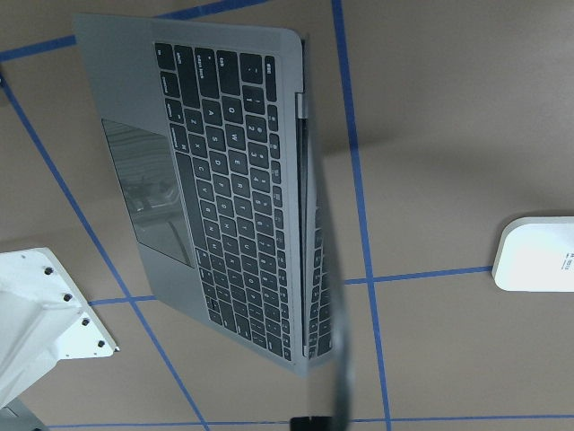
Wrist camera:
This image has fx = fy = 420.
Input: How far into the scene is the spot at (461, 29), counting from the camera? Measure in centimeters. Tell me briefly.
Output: The range from the camera to the spot at (461, 29) is 41.6 cm.
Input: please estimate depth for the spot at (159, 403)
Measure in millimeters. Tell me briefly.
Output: From the lens, the spot at (159, 403) is about 888 mm away.
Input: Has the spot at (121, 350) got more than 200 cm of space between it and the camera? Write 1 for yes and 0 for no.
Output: 0
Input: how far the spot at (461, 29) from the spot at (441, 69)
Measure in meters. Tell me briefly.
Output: Between the spot at (461, 29) and the spot at (441, 69), the distance is 0.042 m.
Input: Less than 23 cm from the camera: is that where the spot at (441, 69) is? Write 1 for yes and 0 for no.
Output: 0
